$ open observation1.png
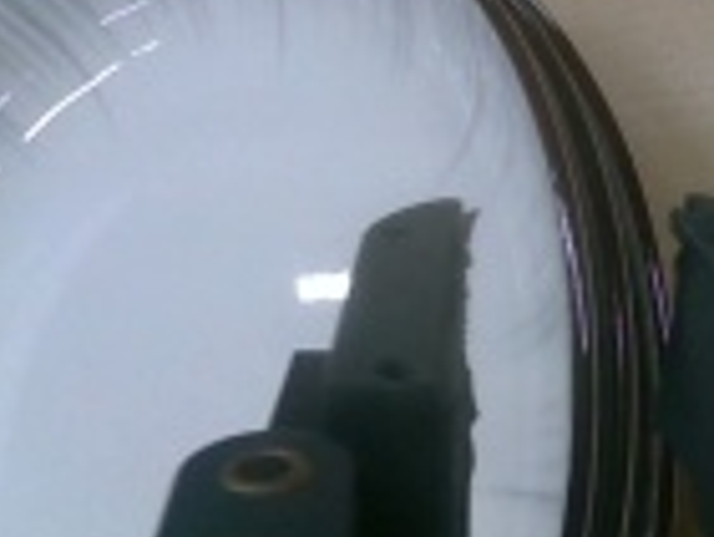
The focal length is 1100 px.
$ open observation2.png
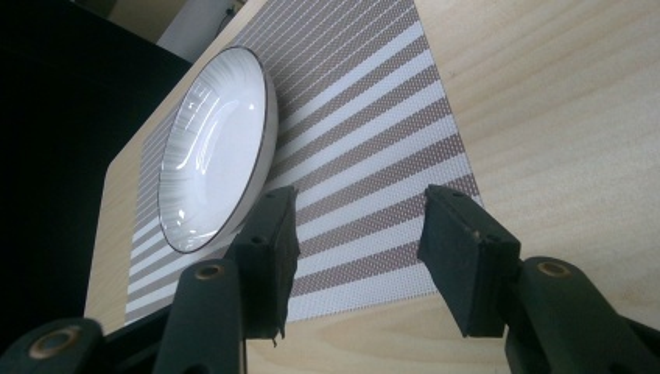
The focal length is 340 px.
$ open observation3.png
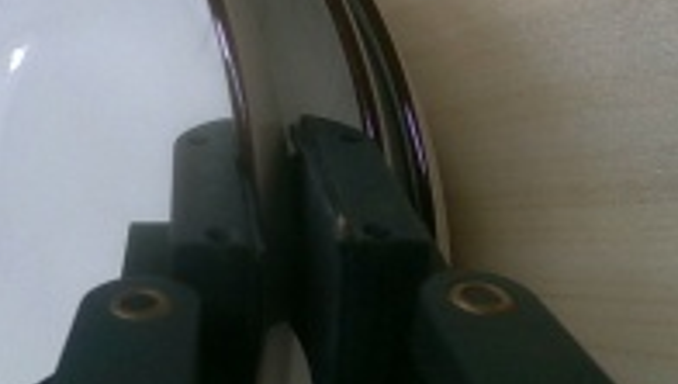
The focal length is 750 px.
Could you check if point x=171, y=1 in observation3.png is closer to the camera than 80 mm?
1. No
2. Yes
1
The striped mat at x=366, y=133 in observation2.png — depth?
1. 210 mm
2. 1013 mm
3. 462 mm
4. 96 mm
1
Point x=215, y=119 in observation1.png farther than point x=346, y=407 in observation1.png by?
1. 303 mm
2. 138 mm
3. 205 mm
2
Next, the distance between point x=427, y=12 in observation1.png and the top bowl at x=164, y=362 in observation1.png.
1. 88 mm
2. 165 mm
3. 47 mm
1
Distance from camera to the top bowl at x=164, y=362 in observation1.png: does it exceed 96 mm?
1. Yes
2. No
1
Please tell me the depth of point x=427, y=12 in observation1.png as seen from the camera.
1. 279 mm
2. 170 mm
2
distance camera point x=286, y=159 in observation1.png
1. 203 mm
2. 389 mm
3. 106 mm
1
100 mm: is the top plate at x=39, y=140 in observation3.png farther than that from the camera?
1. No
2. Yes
2
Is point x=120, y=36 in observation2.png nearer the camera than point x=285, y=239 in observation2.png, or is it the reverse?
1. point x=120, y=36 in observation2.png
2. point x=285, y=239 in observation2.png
2
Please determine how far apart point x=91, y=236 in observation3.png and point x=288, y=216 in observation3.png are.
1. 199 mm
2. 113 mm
2
